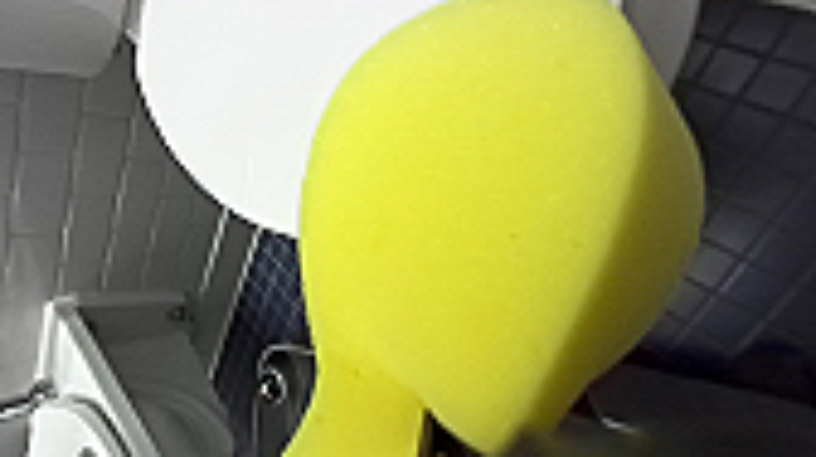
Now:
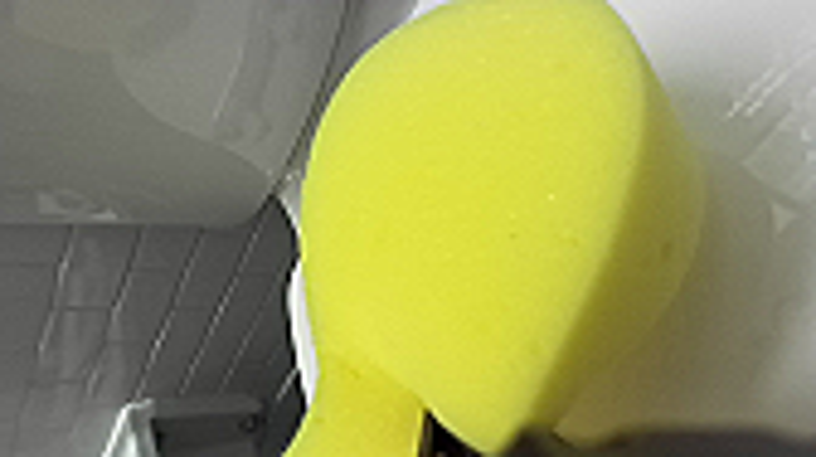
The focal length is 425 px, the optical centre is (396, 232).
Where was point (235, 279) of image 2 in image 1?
[128, 163]
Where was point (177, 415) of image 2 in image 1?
[103, 305]
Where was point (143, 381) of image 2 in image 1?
[61, 274]
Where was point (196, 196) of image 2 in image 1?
[54, 31]
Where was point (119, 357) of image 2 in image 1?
[29, 249]
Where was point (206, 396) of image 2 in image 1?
[129, 289]
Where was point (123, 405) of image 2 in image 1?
[47, 302]
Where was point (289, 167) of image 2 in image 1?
[132, 4]
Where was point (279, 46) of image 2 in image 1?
out of view
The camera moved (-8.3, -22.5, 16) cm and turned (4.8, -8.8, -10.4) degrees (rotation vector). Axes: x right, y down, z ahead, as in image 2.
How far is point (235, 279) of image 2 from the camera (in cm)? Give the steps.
Same point in image 1: (128, 163)
Lens distortion: small
With the camera's turn undone = (128, 163) rotated by (-4.8, 8.8, 10.4) degrees = (226, 165)
Shift in y = 165 - 279 = -114 px
Pixels from centre = 165 - 232 = -67 px
Depth = (focal length * move down - pixels from centre * move ahead) / shift = (425 * (-22.5) - (-67) * 16) / (-114) = (-9562.5 - (-1072)) / (-114) = -8490.5 / (-114) = 74.5 cm
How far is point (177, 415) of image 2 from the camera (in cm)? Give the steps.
Same point in image 1: (103, 305)
Lens distortion: small
With the camera's turn undone = (103, 305) rotated by (-4.8, 8.8, 10.4) degrees = (177, 289)
Shift in y = 289 - 415 = -126 px
Pixels from centre = 289 - 232 = 57 px
Depth = (focal length * move down - pixels from centre * move ahead) / shift = (425 * (-22.5) - 57 * 16) / (-126) = (-9562.5 - 912) / (-126) = -10474.5 / (-126) = 83.1 cm
